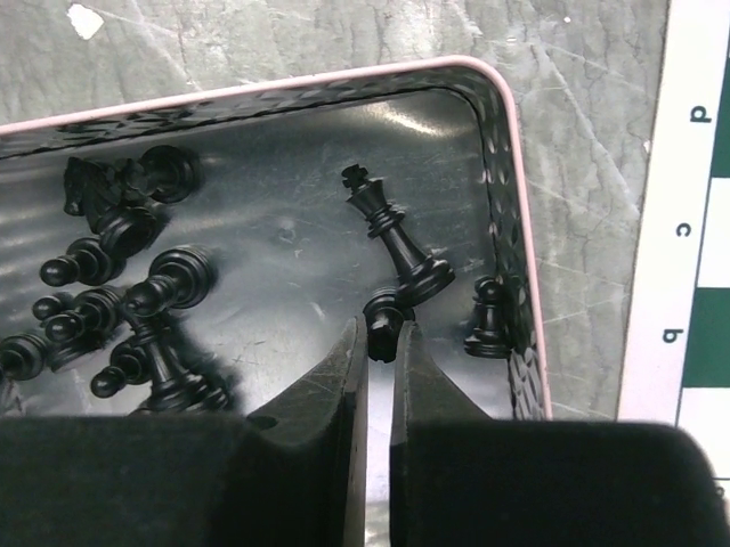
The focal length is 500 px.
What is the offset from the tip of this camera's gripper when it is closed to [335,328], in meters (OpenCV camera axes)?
(-0.016, 0.001, 0.020)

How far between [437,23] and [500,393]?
124 mm

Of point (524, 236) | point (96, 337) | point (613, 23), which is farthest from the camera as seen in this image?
point (96, 337)

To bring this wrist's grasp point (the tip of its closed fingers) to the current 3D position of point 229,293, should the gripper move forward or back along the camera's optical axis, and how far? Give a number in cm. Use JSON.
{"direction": "forward", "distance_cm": 2.0}

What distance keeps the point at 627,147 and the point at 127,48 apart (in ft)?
0.53

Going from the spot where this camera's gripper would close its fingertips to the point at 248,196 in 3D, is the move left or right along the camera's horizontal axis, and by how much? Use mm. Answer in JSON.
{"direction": "left", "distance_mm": 44}

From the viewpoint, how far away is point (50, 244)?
16.9 cm

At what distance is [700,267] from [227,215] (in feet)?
0.52

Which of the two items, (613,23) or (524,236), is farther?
(613,23)

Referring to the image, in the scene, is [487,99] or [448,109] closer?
[487,99]

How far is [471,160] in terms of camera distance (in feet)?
0.51

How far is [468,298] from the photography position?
0.539ft

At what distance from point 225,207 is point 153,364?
55 millimetres

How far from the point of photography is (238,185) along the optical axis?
161mm

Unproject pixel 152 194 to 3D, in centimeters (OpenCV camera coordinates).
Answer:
(-6.4, -2.4, 15.6)

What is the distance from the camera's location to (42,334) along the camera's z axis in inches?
6.95

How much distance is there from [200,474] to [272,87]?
0.10 meters

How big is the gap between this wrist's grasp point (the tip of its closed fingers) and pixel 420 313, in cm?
2.1

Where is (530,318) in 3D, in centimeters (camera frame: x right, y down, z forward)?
(4.2, 1.1, 12.2)

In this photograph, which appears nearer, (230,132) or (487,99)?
(487,99)

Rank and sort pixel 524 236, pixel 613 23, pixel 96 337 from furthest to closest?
pixel 96 337
pixel 613 23
pixel 524 236

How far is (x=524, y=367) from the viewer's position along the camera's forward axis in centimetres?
14.8

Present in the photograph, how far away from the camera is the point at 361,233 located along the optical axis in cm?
16.2

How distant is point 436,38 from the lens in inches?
5.97

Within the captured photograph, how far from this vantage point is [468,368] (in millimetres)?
169

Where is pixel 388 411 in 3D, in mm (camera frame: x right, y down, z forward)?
(4, 22, 80)

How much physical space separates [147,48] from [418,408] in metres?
0.14
